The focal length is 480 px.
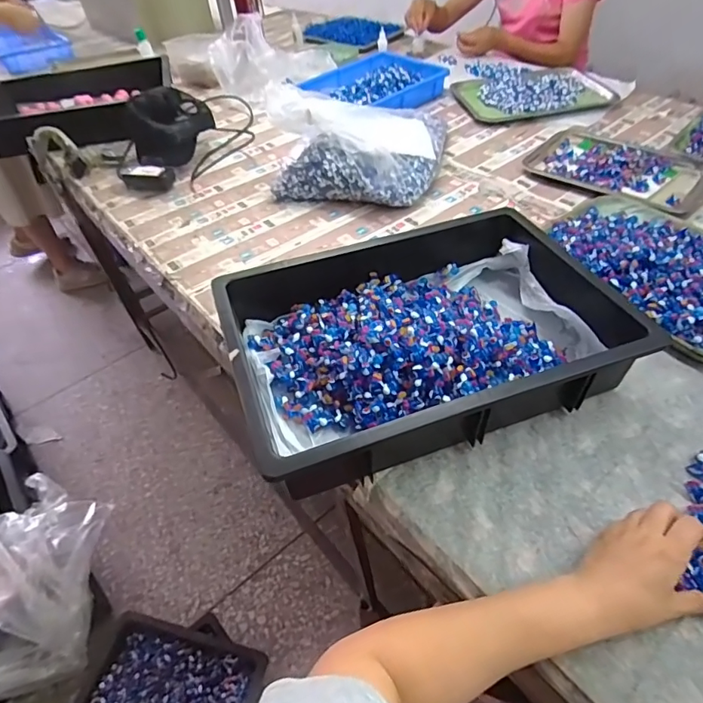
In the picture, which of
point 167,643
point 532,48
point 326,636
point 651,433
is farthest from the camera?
point 532,48

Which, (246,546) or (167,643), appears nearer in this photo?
(167,643)

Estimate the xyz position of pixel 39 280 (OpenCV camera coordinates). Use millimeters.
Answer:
(-1419, -321, 2180)

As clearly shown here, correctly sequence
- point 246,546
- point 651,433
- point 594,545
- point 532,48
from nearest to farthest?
point 594,545 < point 651,433 < point 246,546 < point 532,48

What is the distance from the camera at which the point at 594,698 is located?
372 millimetres

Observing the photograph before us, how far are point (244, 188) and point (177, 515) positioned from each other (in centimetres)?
91.2

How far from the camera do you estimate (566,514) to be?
0.475 m

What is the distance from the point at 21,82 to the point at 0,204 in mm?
576

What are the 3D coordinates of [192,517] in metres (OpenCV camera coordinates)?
(-0.444, 0.465, 1.339)

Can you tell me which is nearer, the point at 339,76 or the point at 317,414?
the point at 317,414

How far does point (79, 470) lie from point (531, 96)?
165.8 cm

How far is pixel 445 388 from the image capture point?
54.6 cm

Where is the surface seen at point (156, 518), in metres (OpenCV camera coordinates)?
(-0.547, 0.468, 1.343)

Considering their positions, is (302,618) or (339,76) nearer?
(302,618)

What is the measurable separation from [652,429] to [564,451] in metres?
0.108

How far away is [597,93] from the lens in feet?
3.994

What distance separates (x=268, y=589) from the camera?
3.897 ft

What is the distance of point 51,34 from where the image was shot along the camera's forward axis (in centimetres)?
200.6

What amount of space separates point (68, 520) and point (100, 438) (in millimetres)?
517

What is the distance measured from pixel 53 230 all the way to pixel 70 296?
0.295 metres

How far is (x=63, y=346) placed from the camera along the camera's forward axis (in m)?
1.891

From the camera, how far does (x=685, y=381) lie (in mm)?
591

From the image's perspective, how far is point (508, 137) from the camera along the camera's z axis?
1109 millimetres
